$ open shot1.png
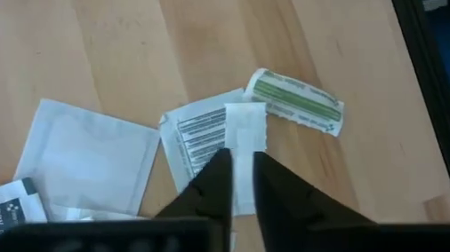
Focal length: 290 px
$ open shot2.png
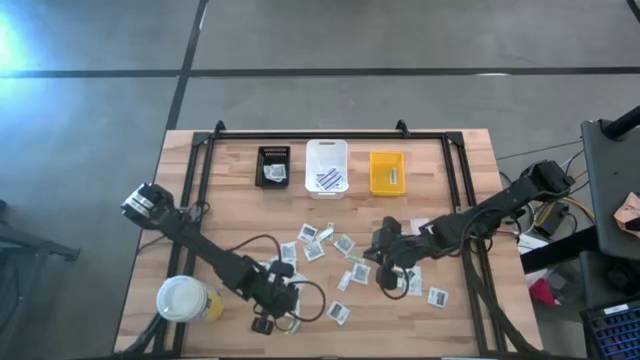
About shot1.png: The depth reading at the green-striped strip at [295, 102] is 17 centimeters.
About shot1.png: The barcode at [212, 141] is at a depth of 16 centimeters.
